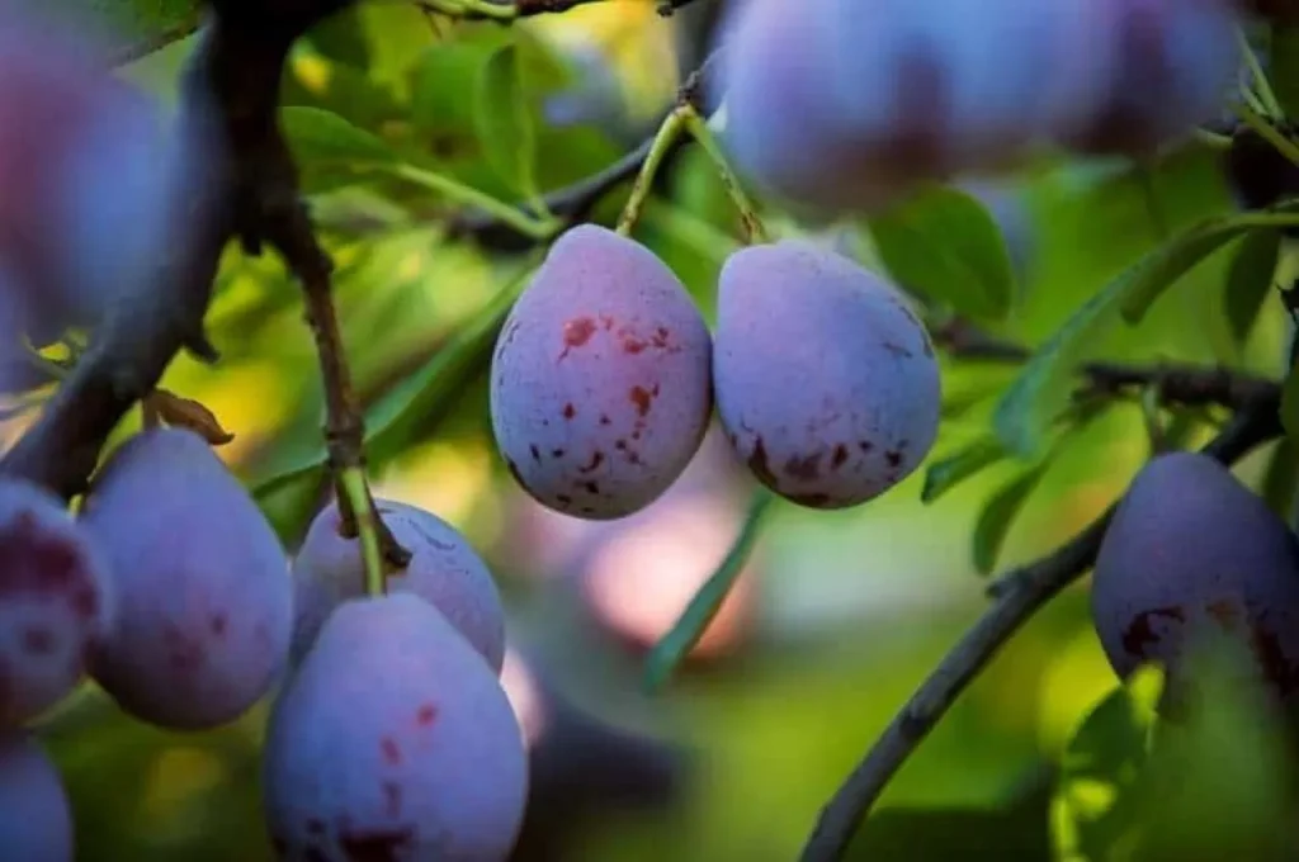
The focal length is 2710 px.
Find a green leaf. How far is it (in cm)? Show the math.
Location: (411, 394)
Edge pixels: (260, 498), (533, 268)
Size in the image = sqrt((533 - 260)^2 + (498 - 268)^2) = 357 px
Actual size: about 6.2 cm
Depth = focal length * actual size / size in the image = 2710 * 6.2 / 357 = 47.1 cm
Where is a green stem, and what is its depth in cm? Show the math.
Location: (477, 202)
Edge pixels: (385, 166), (553, 232)
Size in the image = sqrt((553 - 385)^2 + (232 - 166)^2) = 180 px
Actual size: about 3.4 cm
Depth = focal length * actual size / size in the image = 2710 * 3.4 / 180 = 51.2 cm
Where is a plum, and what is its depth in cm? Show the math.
Location: (185, 585)
Edge pixels: (160, 429), (209, 724)
Size in the image = sqrt((209 - 160)^2 + (724 - 429)^2) = 299 px
Actual size: about 3.8 cm
Depth = focal length * actual size / size in the image = 2710 * 3.8 / 299 = 34.4 cm
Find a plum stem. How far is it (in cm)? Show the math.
Location: (726, 176)
Edge pixels: (688, 105), (763, 241)
Size in the image = sqrt((763 - 688)^2 + (241 - 105)^2) = 155 px
Actual size: about 2.3 cm
Depth = focal length * actual size / size in the image = 2710 * 2.3 / 155 = 40.2 cm
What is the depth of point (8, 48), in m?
0.31
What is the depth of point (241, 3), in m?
0.32
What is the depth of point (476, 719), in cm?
34.7
